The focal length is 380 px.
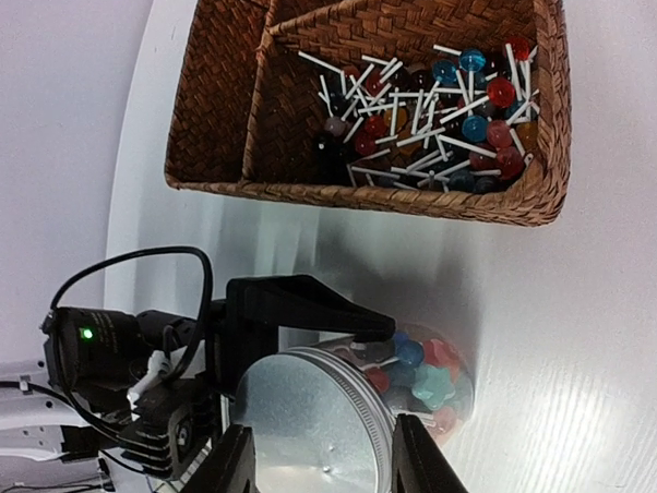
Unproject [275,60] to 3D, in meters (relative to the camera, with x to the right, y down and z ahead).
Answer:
(-0.030, -0.109, 0.200)

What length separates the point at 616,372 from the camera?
138 mm

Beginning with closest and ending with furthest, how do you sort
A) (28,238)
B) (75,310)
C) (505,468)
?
(505,468) → (75,310) → (28,238)

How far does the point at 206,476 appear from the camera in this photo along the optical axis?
0.069 m

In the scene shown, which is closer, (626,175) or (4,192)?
(626,175)

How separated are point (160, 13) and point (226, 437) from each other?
2.240ft

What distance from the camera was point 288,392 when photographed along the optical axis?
5.54 inches

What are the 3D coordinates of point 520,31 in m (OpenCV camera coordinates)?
(0.094, -0.105, 0.146)

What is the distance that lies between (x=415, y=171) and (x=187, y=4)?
485 millimetres

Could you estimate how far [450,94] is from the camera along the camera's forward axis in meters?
0.186

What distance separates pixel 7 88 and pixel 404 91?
2.079 feet

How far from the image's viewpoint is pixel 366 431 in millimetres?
119

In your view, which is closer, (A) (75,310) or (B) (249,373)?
(B) (249,373)

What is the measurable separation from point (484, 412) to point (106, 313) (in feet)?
0.800

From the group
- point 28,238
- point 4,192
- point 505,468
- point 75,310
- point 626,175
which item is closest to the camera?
point 626,175

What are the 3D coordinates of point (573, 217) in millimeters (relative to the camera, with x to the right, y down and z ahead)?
(121, -14, 158)

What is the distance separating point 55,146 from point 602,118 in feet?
2.329

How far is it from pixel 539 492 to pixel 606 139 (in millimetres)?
189

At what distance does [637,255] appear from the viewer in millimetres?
136

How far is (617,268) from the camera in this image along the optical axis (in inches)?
5.62

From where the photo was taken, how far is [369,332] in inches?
7.12

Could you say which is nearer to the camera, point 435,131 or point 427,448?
point 427,448

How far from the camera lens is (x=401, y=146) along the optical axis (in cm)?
20.7
